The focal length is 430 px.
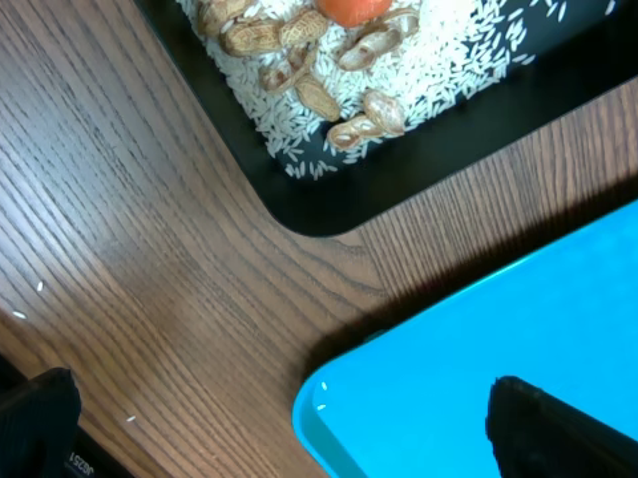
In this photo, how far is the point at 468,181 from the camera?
0.21 meters

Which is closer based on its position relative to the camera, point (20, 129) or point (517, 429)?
point (517, 429)

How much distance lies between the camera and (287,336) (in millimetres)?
242

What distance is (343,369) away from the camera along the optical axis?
25.7 centimetres

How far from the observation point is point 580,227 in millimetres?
237

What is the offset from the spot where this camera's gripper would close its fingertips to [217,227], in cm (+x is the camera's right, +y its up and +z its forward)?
(-4.1, 3.9, 11.2)

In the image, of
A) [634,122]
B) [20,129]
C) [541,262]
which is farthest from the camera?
[541,262]

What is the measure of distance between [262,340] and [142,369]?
0.233 ft

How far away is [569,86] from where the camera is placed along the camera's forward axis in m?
0.17

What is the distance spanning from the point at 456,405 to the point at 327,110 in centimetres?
21.0

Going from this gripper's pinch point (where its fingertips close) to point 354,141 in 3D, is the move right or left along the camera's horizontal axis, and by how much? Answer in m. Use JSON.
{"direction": "right", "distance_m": 0.024}

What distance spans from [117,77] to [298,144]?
0.08 m

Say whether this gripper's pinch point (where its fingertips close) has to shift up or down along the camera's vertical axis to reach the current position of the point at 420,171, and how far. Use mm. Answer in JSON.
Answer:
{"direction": "up", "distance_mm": 61}

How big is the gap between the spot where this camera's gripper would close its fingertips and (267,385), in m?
0.17

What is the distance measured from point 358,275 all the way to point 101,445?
19.6 cm

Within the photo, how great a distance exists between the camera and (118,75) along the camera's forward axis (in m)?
0.17

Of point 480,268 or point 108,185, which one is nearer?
point 108,185

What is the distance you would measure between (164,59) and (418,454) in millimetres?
290

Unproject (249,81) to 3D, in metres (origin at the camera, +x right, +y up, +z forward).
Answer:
(-0.029, 0.064, 0.173)

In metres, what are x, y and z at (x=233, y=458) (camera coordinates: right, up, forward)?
(-0.057, -0.146, 0.282)

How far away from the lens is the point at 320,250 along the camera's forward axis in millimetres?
221

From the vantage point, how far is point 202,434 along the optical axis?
0.27m

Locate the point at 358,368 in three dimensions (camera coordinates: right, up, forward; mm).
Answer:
(23, -77, 258)

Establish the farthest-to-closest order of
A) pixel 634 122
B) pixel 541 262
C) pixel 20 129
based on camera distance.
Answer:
pixel 541 262 > pixel 634 122 > pixel 20 129

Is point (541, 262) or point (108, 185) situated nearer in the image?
point (108, 185)

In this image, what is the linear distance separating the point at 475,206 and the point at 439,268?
0.124 feet

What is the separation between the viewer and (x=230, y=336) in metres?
0.24
